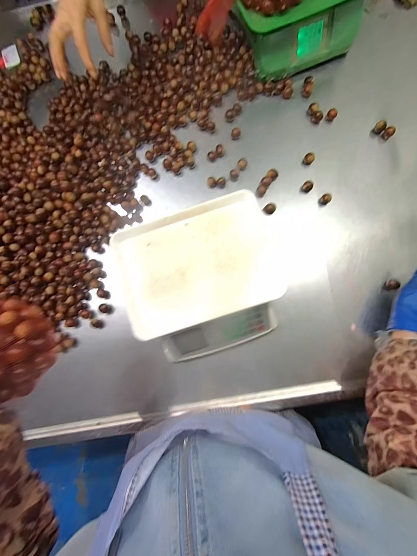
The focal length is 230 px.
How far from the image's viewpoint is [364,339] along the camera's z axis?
18.85 inches

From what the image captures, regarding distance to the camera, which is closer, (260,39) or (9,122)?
(260,39)

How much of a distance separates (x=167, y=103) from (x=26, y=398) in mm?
714

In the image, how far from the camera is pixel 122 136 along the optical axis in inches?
21.62

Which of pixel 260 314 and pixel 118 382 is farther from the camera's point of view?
pixel 118 382

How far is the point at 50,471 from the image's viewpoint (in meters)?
0.401

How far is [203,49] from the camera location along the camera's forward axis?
21.93 inches

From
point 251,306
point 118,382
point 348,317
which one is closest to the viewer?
point 251,306

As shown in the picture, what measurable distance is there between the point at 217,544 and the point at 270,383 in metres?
0.365

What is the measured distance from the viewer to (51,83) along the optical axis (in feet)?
2.034

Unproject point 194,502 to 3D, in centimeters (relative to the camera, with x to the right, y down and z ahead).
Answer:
(-1.2, 19.5, 19.9)

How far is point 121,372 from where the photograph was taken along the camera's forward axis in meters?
0.529

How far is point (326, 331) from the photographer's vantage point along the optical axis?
491mm

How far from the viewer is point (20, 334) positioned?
25.5 centimetres

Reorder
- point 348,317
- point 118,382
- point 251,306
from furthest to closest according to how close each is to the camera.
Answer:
point 118,382 > point 348,317 > point 251,306

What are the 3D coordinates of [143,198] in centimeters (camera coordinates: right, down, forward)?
(-15.2, -18.6, 53.3)

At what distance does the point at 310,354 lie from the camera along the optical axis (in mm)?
501

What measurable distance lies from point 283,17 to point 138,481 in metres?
0.785

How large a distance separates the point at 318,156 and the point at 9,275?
0.731 meters

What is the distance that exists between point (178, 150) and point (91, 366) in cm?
52.7

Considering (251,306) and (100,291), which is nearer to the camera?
(251,306)

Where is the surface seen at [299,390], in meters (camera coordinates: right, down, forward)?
(0.183, 0.226, 0.462)

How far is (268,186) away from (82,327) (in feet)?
1.684
